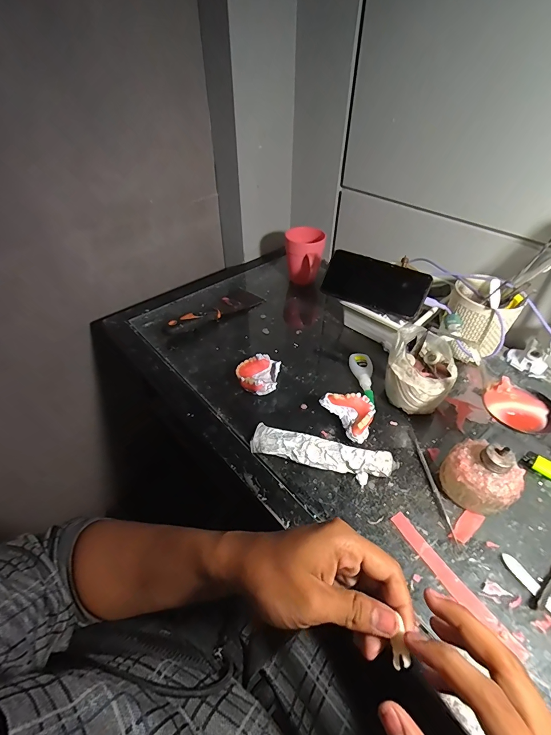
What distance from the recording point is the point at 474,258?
57.7 centimetres

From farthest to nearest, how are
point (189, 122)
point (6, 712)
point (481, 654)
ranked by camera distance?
point (189, 122) > point (481, 654) > point (6, 712)

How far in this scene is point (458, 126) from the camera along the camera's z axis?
0.541 metres

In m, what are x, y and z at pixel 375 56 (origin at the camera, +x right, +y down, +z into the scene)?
(0.162, -0.502, 0.545)

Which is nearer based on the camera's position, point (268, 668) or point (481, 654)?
point (481, 654)

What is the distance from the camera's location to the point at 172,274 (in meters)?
0.762

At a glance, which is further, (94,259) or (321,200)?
(321,200)

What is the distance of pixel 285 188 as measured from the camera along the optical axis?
0.751 m

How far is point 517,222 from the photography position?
1.659 ft

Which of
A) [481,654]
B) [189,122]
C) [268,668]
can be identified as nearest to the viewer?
[481,654]

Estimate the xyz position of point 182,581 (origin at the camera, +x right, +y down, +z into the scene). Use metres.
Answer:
(-0.079, 0.181, 0.285)

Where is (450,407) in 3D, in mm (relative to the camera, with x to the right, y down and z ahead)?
(250, 58, 483)

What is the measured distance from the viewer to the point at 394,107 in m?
0.571

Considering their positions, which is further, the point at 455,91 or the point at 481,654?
the point at 455,91

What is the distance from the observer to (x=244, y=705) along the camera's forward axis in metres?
0.272

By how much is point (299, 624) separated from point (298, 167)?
0.799 metres

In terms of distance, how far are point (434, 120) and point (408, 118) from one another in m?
0.041

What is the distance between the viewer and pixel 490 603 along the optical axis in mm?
319

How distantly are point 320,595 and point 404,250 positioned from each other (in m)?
0.633

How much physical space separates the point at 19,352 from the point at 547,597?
0.851 metres

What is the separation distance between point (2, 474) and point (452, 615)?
0.895 meters

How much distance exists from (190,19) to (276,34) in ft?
0.471

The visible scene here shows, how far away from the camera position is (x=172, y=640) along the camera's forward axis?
320 millimetres
